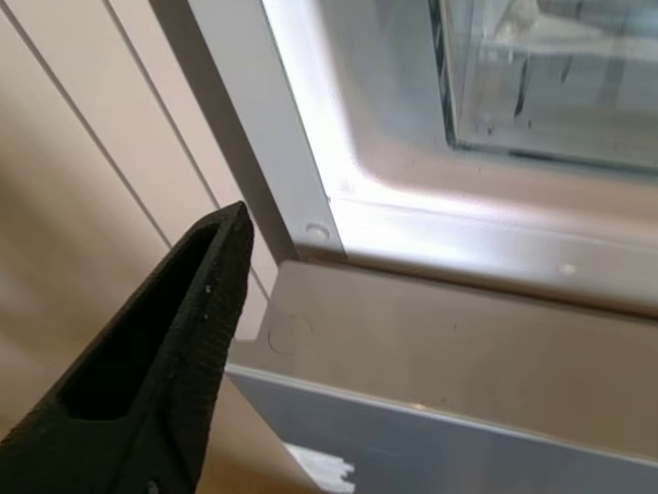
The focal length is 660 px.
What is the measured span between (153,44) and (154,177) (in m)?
0.093

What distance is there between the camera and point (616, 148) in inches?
9.44

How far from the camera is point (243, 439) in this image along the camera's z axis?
0.780 metres

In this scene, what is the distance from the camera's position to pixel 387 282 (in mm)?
304

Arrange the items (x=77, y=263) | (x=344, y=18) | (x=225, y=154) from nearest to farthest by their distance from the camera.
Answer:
(x=344, y=18) → (x=225, y=154) → (x=77, y=263)

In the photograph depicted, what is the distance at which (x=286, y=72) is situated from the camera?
9.18 inches

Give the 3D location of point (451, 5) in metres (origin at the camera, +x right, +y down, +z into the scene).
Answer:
(0.042, -0.083, 0.221)

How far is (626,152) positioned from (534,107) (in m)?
0.040

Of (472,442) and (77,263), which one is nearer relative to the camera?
(472,442)

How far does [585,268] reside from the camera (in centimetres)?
26.6

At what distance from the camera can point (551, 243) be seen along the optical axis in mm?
263

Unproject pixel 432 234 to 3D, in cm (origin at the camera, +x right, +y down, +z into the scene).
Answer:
(4.6, -0.6, 28.4)

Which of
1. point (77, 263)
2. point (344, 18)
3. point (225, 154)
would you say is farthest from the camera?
point (77, 263)

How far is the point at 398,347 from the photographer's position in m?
0.285

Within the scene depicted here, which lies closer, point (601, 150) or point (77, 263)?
point (601, 150)

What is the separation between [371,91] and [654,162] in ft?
0.365

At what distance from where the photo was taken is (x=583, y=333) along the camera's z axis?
26.9cm

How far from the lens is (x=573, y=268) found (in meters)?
0.268

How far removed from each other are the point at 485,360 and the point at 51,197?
27.6 centimetres

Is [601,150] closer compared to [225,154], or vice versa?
[601,150]

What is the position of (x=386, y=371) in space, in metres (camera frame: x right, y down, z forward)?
(0.025, 0.053, 0.279)

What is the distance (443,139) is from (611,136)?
6.5cm

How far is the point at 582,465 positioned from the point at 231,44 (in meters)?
0.211
